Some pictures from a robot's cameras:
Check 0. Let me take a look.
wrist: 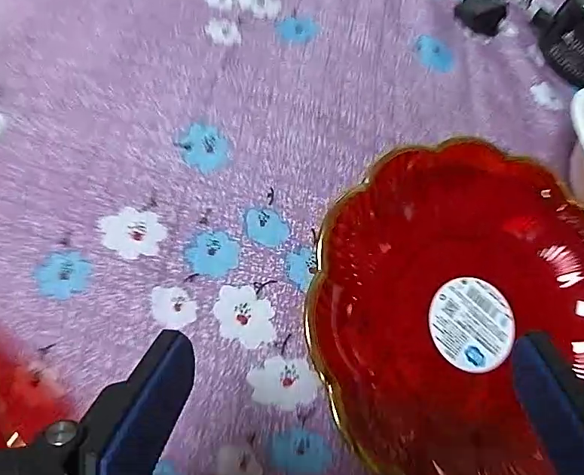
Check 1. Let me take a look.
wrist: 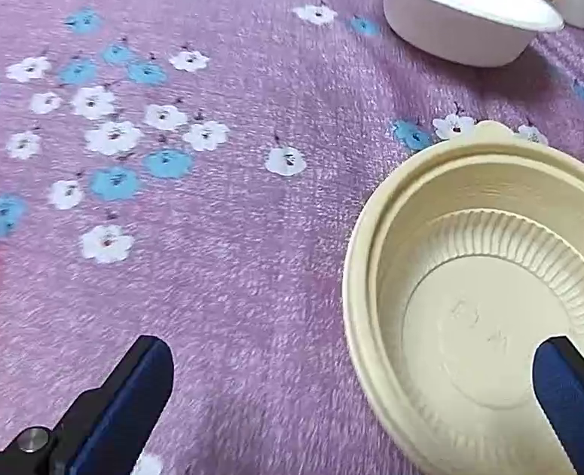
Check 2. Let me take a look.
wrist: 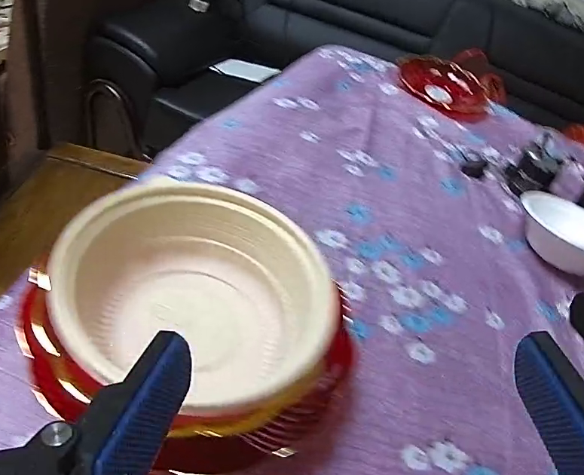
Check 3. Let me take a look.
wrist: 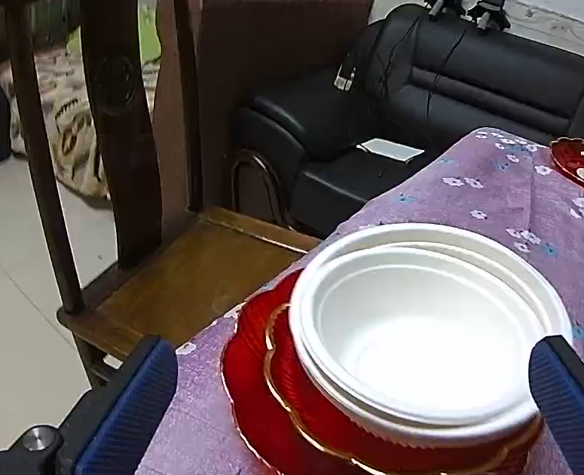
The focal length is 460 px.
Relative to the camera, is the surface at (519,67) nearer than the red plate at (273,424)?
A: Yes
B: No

B

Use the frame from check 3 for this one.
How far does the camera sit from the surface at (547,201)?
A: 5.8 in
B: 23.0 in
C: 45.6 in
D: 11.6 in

B

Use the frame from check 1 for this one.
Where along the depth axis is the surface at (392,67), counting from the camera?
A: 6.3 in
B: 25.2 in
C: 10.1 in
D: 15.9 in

C

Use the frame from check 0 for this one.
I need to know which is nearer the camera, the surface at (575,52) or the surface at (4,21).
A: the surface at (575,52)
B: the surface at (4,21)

B

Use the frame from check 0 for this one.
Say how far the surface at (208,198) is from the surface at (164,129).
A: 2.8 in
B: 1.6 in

B

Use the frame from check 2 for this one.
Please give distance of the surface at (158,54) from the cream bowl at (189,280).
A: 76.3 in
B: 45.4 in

B

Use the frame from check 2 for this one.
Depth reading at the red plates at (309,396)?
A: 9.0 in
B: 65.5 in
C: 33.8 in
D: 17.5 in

A

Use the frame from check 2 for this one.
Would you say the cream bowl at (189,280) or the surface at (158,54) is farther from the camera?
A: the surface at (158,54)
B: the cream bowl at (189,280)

A

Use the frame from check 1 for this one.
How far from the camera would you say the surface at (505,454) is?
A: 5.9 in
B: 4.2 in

A

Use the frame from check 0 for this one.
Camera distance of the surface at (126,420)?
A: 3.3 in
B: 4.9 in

A

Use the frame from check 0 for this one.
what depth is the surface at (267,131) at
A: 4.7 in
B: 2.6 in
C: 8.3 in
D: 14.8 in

C

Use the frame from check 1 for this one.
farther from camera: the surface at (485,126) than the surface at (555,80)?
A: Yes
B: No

B

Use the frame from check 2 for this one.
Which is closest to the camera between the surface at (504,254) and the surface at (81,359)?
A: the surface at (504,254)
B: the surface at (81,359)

B

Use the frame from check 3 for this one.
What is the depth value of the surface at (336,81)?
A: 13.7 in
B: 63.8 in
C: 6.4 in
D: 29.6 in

B

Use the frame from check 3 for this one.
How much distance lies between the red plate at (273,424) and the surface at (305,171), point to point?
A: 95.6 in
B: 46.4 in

B

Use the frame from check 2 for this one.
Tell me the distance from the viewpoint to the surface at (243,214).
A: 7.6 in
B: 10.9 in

B

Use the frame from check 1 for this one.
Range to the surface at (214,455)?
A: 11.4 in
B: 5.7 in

B

